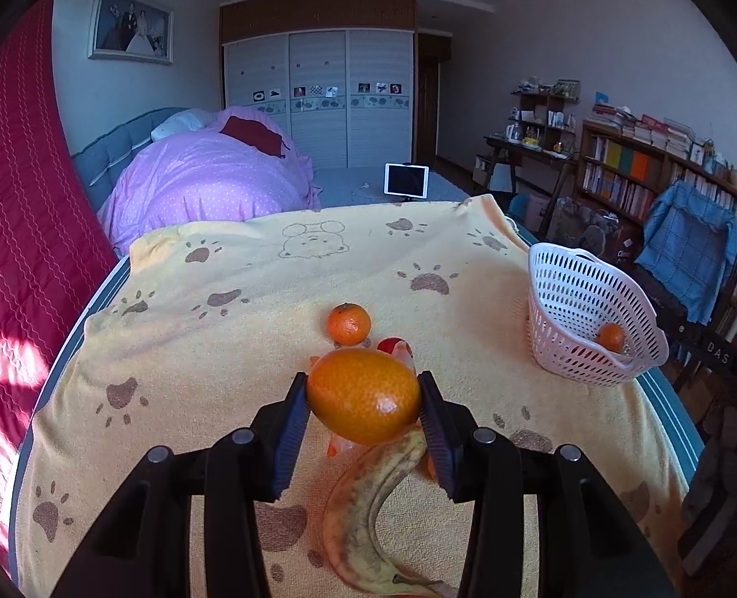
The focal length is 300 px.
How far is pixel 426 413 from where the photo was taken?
96 mm

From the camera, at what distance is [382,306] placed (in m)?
0.314

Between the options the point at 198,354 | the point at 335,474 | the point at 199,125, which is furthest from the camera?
the point at 199,125

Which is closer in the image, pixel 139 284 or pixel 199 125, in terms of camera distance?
pixel 139 284

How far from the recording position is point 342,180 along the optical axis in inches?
81.48

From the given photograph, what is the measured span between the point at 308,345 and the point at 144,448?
183 mm

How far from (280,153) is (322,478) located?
186.9 centimetres

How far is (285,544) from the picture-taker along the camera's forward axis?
0.443 feet

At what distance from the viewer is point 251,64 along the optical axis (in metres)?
2.570

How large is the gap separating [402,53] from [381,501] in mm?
4092

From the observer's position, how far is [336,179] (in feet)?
6.898

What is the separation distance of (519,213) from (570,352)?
2.948 m

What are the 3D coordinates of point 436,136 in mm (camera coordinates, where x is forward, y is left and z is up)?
(5030, -1313, 3147)

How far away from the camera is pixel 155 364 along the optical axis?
0.238 m

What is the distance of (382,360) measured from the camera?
0.108 m

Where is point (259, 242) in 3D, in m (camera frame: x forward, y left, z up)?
(0.426, 0.165, 0.086)

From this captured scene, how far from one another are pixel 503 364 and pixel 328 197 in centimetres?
166.0

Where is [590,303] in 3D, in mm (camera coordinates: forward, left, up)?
(297, -279, -5)

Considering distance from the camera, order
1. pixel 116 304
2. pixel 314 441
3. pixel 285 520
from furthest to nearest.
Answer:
1. pixel 116 304
2. pixel 314 441
3. pixel 285 520

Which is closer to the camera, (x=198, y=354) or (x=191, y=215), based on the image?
(x=198, y=354)

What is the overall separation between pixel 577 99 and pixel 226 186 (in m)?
2.824

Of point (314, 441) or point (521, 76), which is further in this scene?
point (521, 76)

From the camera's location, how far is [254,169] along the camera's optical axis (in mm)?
1029
